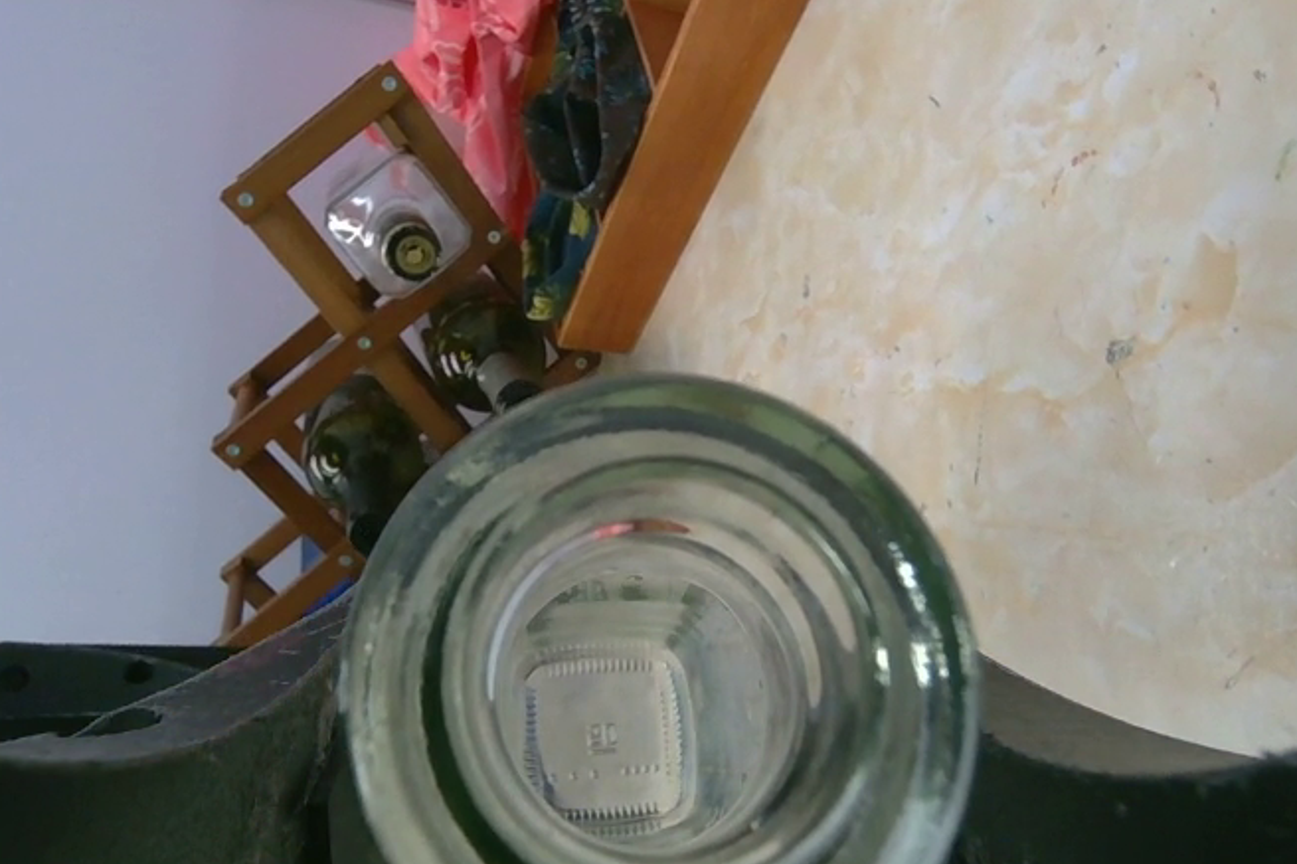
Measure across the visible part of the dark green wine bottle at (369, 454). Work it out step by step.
Physical size ≈ 7.3 cm
Edges: (320, 498), (410, 420)
Size in pixels = √((410 − 320)² + (498 − 420)²) = 119 px
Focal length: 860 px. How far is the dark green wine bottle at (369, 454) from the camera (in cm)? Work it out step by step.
Distance from the camera = focal length × physical size ÷ size in pixels = 860 × 7.3 ÷ 119 = 52.8 cm
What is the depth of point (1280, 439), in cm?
18.2
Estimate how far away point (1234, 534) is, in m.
0.190
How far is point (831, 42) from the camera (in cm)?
35.3
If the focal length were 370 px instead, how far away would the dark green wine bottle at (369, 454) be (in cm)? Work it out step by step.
Distance from the camera = focal length × physical size ÷ size in pixels = 370 × 7.3 ÷ 119 = 22.7 cm
